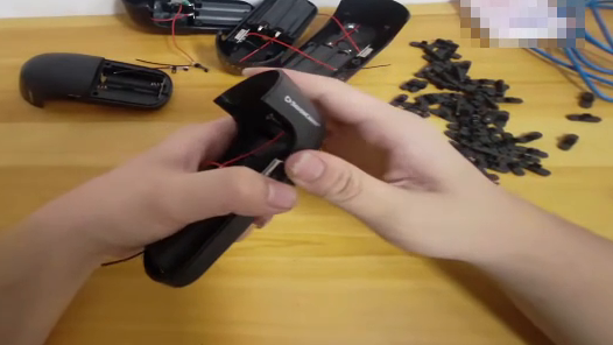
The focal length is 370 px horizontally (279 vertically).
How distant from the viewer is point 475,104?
14.12 inches

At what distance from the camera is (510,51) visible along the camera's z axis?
397mm

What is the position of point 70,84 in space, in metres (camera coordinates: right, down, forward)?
(-0.185, -0.090, 0.254)

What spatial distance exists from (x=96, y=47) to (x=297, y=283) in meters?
0.317

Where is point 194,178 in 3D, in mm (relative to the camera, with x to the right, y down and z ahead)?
(-42, 4, 145)

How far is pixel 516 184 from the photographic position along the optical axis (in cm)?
33.7

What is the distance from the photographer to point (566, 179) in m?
0.345

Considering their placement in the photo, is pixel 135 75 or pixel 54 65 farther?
pixel 135 75

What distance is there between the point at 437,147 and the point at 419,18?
29.4 cm

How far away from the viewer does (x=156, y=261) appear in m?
0.167

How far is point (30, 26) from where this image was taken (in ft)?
0.981

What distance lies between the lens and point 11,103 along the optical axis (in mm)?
271

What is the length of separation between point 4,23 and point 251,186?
388mm

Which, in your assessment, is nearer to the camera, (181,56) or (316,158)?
(316,158)

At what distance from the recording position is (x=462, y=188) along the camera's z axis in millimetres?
195

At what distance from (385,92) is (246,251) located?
0.693 ft

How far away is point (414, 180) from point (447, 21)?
12.28 inches

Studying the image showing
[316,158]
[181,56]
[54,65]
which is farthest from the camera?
[181,56]

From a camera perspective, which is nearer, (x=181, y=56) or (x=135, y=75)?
(x=135, y=75)

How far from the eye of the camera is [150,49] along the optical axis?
0.323 m

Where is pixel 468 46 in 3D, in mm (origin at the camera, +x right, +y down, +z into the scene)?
(146, -157, 391)

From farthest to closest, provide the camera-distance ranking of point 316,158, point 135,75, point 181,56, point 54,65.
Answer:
point 181,56 → point 135,75 → point 54,65 → point 316,158

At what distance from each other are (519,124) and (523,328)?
18.6 centimetres
